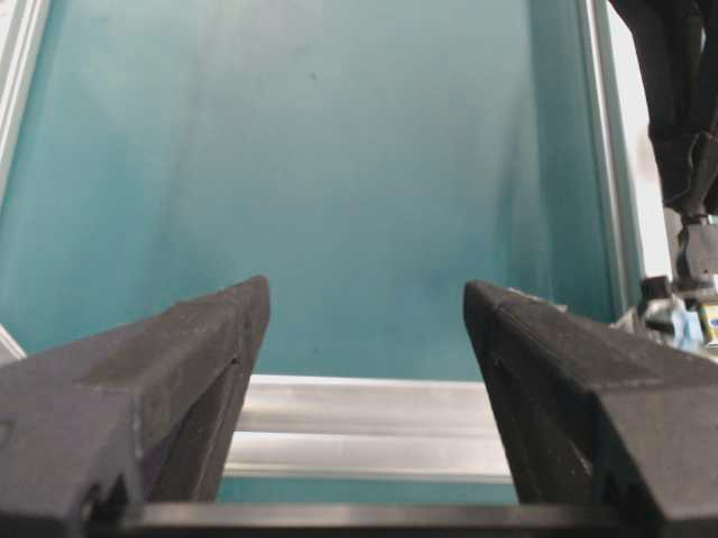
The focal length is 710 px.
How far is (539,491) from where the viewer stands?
12.4 centimetres

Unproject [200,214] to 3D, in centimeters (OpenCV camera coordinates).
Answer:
(-5.7, -1.9, 27.8)

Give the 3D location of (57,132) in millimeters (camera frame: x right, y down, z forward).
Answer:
(-117, -53, 287)

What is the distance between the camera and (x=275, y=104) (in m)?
0.297

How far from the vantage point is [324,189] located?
0.284 metres

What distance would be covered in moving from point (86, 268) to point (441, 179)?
0.465 ft

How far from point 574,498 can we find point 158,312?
18.1 cm

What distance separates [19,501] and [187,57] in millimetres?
256

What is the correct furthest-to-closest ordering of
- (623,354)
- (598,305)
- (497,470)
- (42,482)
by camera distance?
1. (598,305)
2. (497,470)
3. (623,354)
4. (42,482)

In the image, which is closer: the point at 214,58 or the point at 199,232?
the point at 199,232

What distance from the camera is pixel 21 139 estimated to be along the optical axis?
28.5 centimetres

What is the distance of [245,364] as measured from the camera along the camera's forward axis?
147 millimetres

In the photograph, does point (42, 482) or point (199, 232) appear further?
point (199, 232)

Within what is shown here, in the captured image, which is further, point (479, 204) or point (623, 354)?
point (479, 204)

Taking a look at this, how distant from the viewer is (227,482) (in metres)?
0.243

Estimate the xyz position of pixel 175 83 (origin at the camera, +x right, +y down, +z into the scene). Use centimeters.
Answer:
(-7.2, -7.6, 29.8)

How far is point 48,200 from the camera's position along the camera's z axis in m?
0.277

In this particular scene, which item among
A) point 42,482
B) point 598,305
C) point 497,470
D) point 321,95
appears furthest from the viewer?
point 321,95

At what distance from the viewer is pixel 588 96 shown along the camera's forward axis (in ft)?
1.000

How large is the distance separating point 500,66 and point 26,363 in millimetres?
258

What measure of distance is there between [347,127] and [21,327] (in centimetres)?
14.7

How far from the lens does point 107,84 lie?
29.6cm

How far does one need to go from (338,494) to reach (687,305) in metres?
0.128
